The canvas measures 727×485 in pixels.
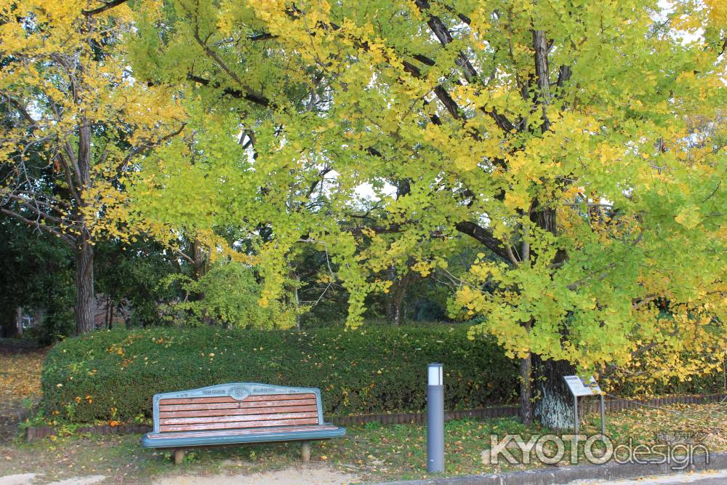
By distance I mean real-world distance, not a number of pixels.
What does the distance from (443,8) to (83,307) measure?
9.44 meters

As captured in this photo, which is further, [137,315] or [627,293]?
[137,315]

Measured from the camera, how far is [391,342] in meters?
8.23

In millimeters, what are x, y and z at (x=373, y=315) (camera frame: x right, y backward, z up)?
(385, -23234, -2855)

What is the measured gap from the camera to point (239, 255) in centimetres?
1110

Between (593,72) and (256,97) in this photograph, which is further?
(256,97)

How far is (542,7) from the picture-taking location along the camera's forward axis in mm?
5809

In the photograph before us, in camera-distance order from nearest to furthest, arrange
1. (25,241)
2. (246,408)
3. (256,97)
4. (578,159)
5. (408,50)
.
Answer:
1. (578,159)
2. (246,408)
3. (408,50)
4. (256,97)
5. (25,241)

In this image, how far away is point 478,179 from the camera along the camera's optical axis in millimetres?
6117

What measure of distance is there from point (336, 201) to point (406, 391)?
9.25ft

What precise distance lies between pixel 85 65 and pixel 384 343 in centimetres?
696

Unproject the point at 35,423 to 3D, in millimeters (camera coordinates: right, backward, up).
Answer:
(-3607, -6516, -1994)

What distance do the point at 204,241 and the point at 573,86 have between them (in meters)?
7.58

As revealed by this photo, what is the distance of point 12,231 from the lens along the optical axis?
50.3 feet

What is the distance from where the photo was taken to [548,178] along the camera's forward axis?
6066 millimetres

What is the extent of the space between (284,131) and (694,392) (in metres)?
7.88

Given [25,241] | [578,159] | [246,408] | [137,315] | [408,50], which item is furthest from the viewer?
[137,315]

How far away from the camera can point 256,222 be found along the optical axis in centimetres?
634

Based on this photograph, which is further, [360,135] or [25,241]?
[25,241]

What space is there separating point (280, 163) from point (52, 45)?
5.47 m

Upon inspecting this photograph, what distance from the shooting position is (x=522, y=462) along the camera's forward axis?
5.71 metres

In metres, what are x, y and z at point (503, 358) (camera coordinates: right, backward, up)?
(1.96, -8.27, -1.62)

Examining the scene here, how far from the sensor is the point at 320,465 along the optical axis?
5.68 metres
